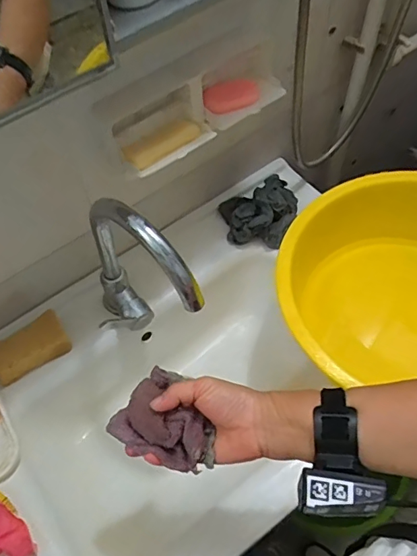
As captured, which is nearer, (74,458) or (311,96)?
(74,458)

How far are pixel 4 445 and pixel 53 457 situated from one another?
0.10 m

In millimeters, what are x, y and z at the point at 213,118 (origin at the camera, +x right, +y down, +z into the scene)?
(7, -215, 657)

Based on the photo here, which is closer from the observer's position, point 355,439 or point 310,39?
point 355,439

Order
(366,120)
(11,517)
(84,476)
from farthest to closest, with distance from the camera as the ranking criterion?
(366,120) → (84,476) → (11,517)

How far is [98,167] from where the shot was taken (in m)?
0.64

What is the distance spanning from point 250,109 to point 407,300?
40.5 centimetres

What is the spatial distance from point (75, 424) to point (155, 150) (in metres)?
0.46

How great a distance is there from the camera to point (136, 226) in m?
0.48

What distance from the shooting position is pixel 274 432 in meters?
0.43

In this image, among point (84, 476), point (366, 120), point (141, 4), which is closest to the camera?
point (141, 4)

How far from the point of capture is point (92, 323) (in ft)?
2.53

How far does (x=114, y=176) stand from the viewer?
25.69 inches

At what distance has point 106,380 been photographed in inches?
30.80

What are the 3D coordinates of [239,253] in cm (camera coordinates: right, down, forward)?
(5.5, -4.2, 86.2)

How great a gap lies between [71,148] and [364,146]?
911mm

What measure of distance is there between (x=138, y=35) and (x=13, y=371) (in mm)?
485

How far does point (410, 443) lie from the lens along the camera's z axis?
0.39 m

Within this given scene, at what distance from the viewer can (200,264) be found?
2.938ft

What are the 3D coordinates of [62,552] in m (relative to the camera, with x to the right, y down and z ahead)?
(-0.187, 0.351, 0.591)

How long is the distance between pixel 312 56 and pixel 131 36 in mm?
441

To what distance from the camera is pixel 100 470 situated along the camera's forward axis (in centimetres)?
75.8

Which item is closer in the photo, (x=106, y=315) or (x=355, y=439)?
(x=355, y=439)
